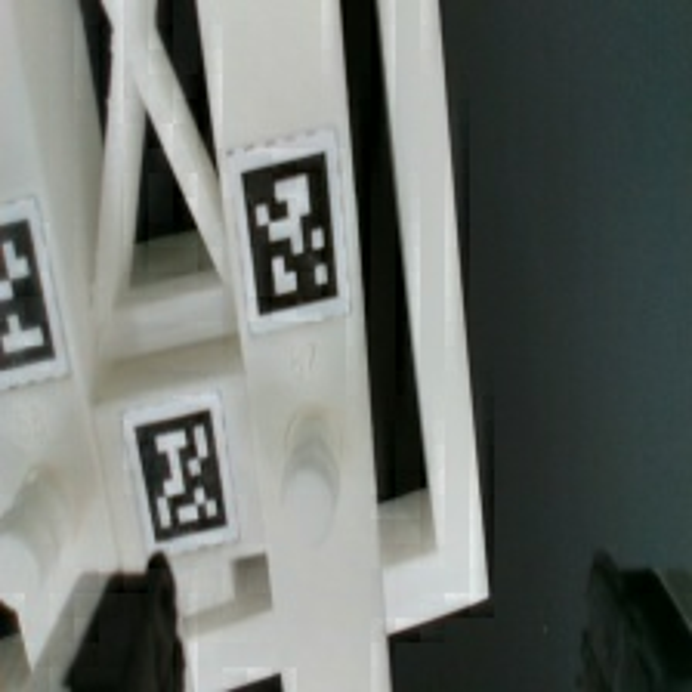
range to the point at 199,390 ... 4.9 inches
measured distance the point at 16,446 to the point at 576,616 ... 10.1 inches
the point at 7,230 vs the point at 576,616 nearer ... the point at 7,230
the point at 230,254 depth estimate ... 4.6 inches
the point at 322,514 distance from the point at 199,390 ... 1.5 inches
